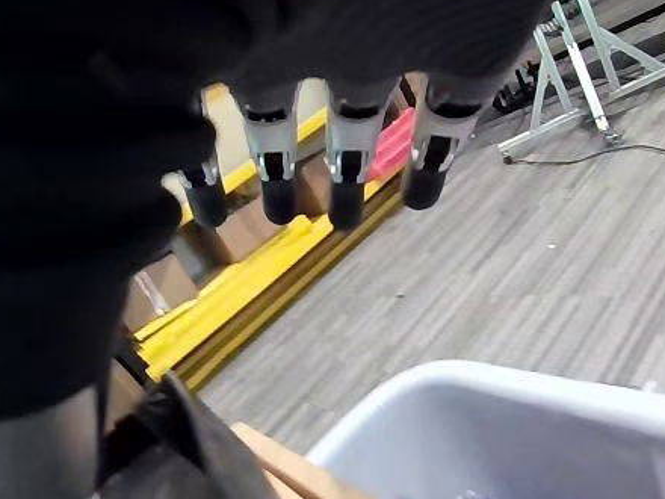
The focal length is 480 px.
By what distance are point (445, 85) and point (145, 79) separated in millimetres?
78

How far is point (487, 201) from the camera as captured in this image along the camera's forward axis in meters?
1.586

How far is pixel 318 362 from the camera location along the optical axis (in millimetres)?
1224

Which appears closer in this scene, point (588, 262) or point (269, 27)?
point (269, 27)

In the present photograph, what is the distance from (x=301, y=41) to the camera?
0.298 ft

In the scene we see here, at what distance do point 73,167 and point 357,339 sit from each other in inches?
47.50

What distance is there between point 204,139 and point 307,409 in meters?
1.070

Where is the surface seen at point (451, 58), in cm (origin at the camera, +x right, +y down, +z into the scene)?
(2.2, -3.5, 9.5)

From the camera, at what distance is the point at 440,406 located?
0.868 ft

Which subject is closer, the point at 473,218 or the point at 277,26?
the point at 277,26

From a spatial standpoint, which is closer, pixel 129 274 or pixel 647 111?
pixel 129 274

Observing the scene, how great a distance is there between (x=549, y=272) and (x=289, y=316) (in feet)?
2.519

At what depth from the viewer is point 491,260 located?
1267 millimetres

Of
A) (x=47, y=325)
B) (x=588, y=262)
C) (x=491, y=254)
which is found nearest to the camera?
(x=47, y=325)

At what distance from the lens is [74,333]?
0.070m

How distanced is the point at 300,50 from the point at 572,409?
201 mm

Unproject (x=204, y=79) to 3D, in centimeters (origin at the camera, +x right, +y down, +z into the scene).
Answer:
(-2.1, -2.7, 7.7)

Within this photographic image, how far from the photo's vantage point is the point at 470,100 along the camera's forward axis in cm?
13.6

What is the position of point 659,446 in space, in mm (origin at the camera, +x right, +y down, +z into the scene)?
(124, 76, 193)

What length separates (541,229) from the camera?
128.8cm

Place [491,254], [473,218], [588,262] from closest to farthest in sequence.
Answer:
[588,262] < [491,254] < [473,218]

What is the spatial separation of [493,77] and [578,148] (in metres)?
1.689

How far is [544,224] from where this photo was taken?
1.303 m
